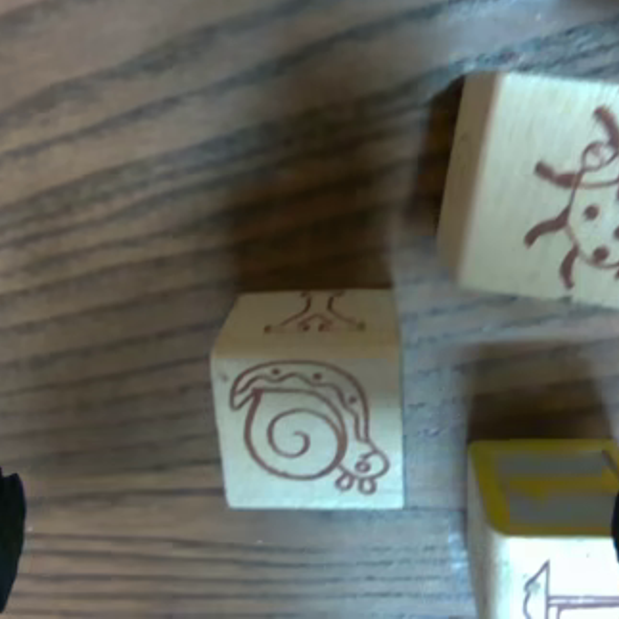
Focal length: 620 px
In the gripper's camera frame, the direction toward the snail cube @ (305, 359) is up.
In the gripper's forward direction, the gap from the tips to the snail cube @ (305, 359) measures 1.0 cm.
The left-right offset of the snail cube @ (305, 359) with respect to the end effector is 0.2 cm right.
